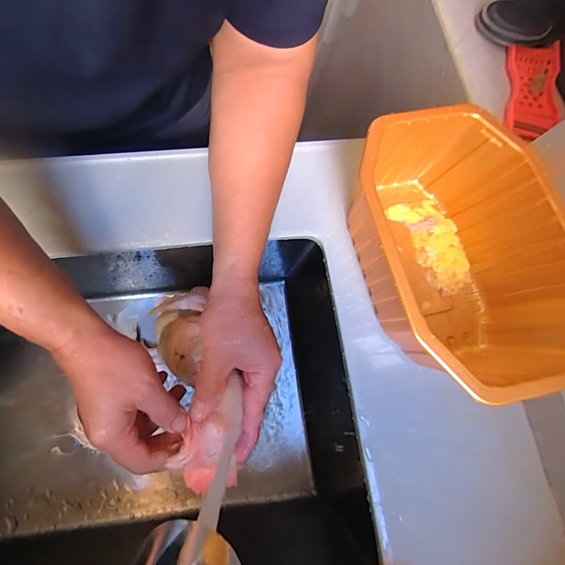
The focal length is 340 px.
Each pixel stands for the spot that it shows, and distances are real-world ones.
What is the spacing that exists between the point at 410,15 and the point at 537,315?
0.47 m

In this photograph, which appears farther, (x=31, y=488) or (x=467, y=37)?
(x=31, y=488)

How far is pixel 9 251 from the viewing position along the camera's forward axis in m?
0.24

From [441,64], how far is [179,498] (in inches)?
28.53

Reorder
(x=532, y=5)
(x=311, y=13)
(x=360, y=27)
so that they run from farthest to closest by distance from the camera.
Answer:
(x=360, y=27) > (x=532, y=5) > (x=311, y=13)

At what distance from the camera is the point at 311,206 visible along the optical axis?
0.42m

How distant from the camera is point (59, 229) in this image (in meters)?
0.36

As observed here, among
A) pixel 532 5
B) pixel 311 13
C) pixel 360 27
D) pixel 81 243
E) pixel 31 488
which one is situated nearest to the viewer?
pixel 311 13

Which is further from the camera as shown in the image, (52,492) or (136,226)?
(52,492)

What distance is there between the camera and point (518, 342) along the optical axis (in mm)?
382

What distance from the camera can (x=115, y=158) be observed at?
0.39m

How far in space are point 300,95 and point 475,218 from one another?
0.24 meters

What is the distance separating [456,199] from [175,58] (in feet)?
1.14

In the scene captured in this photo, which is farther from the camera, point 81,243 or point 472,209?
point 472,209

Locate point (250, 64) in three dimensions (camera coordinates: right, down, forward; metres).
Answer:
(-0.030, -0.201, 0.290)

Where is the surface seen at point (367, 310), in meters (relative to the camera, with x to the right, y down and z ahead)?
(0.092, 0.027, 0.405)

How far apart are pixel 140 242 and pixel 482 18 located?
52.9 centimetres

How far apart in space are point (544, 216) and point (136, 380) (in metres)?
0.39

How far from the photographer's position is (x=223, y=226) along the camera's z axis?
12.92 inches

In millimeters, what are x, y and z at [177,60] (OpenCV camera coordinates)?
(-91, -192, 265)

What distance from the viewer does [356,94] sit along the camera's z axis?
66.4cm

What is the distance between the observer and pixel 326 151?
424 mm

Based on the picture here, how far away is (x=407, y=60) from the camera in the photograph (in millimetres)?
532
